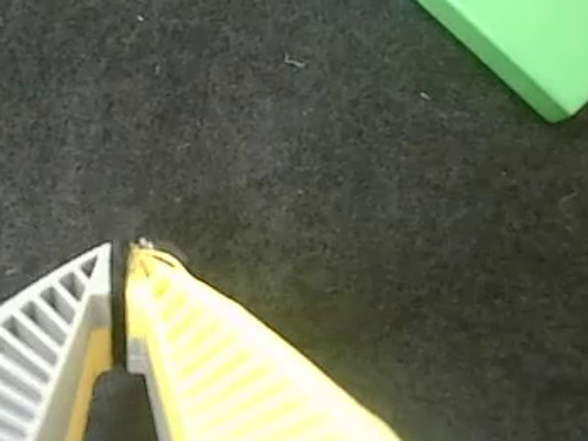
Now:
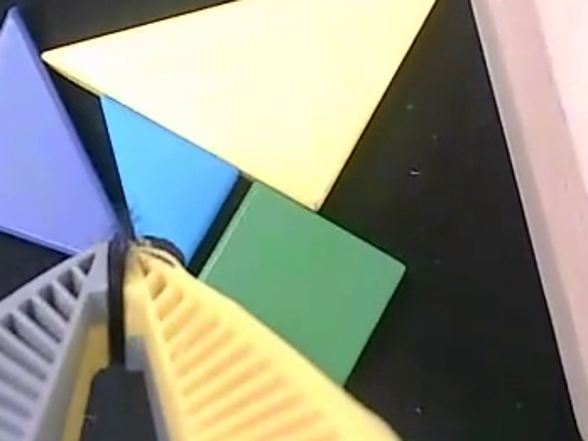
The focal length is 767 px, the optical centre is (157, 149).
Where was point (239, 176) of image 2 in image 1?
out of view
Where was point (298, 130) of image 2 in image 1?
out of view
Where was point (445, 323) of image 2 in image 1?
out of view
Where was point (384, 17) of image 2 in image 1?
out of view
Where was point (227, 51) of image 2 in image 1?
out of view
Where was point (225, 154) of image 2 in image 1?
out of view
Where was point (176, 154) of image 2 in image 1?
out of view
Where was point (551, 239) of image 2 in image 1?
out of view
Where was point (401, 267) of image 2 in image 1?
out of view
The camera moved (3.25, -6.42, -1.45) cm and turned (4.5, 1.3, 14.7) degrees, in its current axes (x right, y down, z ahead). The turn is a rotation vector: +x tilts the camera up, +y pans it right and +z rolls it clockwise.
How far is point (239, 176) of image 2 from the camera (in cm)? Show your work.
In image 1: out of view, so can't triangulate
Depth by eye ≈ 16.2 cm
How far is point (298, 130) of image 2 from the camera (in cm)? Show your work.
In image 1: out of view, so can't triangulate
Depth by eye ≈ 16.1 cm
